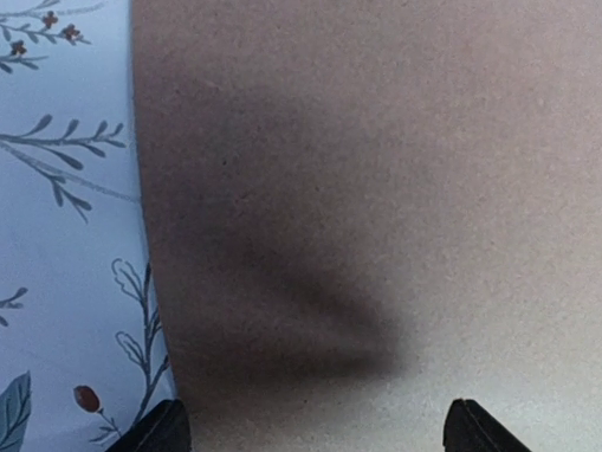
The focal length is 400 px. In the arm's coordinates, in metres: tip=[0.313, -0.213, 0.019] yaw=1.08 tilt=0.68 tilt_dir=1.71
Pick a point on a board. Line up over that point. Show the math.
Board: pixel (414, 178)
Going straight down, the gripper lands at: (294, 405)
Error right in the image ~ 0.033 m
Error up in the image ~ 0.062 m
Image right, in the arm's axes = (cos(yaw), sin(yaw)) = (cos(1.08), sin(1.08)) = (0.471, 0.882)
Image up, in the arm's axes = (-sin(yaw), cos(yaw)) = (-0.882, 0.471)
Move = error right * image right + error up * image up = 0.033 * (0.471, 0.882) + 0.062 * (-0.882, 0.471) = (-0.039, 0.058) m
New position = tip + move = (0.313, -0.213) + (-0.039, 0.058) = (0.274, -0.155) m
Length of the move = sqrt((-0.039)**2 + 0.058**2) = 0.070 m
Lined up before the move (within 0.02 m)? 0.070 >= 0.02, so no
